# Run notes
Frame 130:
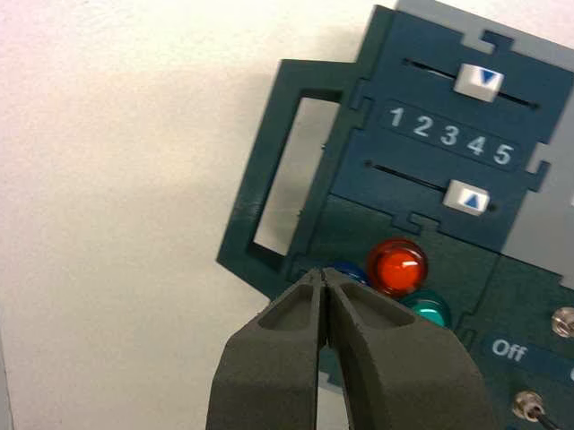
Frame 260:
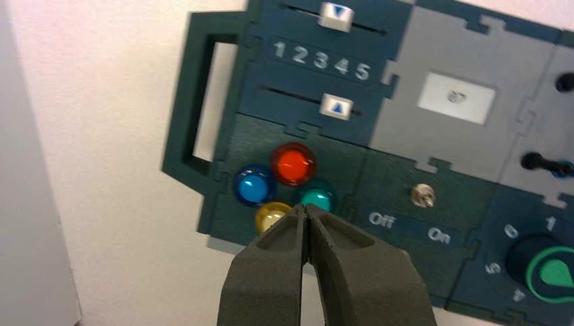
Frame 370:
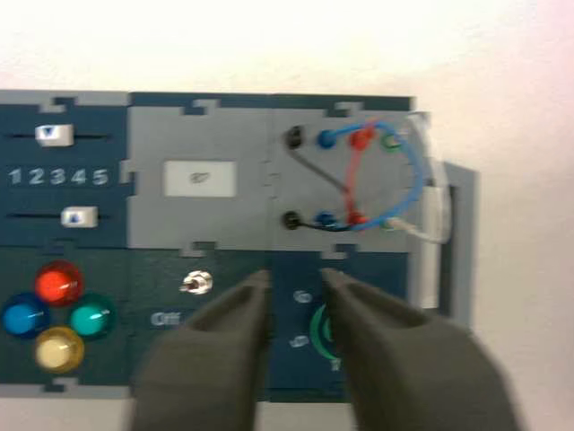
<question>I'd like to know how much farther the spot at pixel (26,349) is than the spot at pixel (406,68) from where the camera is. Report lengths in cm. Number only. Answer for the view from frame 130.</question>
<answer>14.2</answer>
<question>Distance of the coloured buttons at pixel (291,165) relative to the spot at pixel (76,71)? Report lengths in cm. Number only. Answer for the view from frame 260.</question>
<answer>26.6</answer>
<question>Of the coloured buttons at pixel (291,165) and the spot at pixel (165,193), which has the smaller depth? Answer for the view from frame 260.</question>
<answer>coloured buttons at pixel (291,165)</answer>
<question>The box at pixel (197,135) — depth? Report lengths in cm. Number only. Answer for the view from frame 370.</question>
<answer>24.6</answer>
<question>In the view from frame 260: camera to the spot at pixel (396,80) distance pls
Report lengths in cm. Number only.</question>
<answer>17.0</answer>
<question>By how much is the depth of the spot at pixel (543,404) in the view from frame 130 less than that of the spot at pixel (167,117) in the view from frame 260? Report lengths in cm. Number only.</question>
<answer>8.9</answer>
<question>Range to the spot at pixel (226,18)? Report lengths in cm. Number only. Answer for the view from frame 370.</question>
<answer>34.6</answer>
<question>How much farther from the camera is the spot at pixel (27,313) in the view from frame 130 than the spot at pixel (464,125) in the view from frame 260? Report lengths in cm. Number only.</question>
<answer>16.3</answer>
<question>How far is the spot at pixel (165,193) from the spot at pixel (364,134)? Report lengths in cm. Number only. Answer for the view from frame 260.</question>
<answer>23.6</answer>
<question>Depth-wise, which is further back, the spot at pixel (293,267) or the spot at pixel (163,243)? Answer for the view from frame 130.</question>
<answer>spot at pixel (163,243)</answer>
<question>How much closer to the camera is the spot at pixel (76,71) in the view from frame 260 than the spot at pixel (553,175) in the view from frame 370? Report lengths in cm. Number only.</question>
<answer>7.8</answer>
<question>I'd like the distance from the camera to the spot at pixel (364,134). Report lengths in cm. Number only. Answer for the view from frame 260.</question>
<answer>17.7</answer>
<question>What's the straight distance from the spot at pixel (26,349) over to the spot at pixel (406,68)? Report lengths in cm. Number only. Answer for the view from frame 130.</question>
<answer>37.7</answer>
